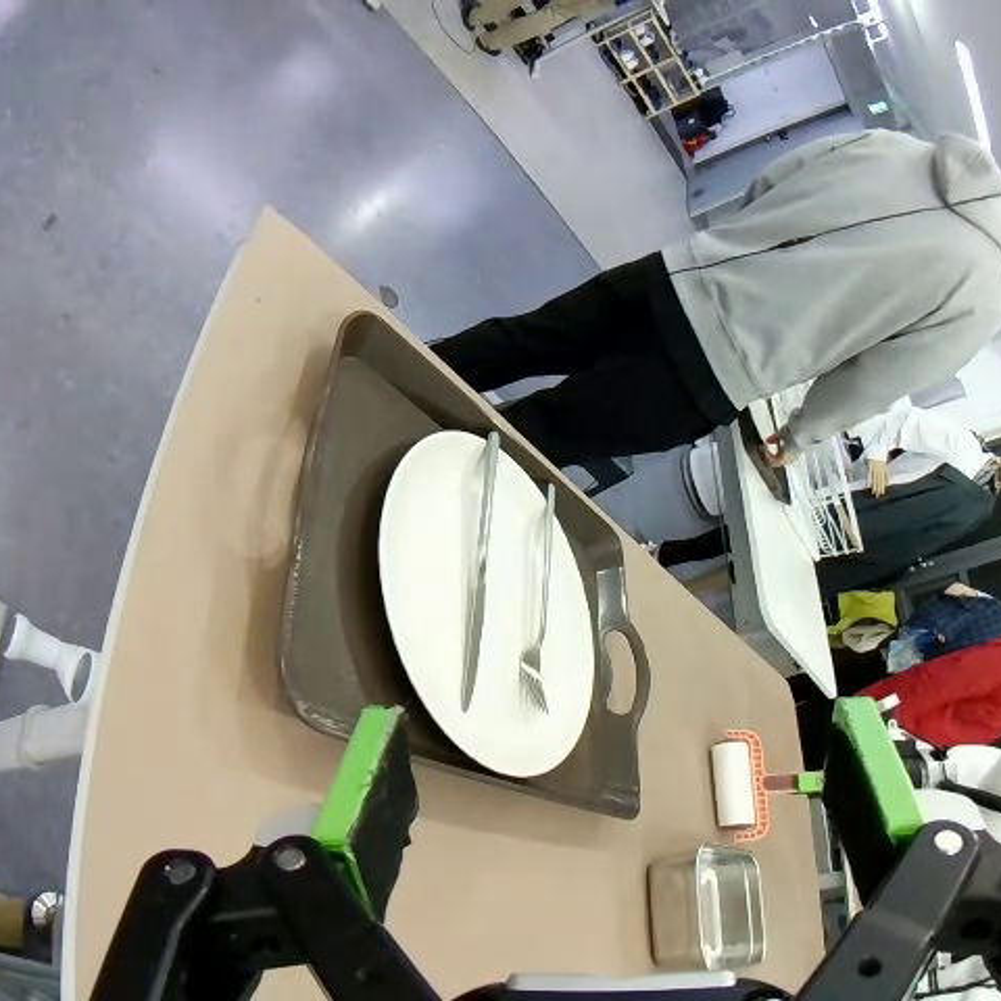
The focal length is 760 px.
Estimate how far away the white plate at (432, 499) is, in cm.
53.8
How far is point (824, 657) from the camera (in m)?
1.76
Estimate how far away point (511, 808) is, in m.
0.51
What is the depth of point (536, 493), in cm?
63.4
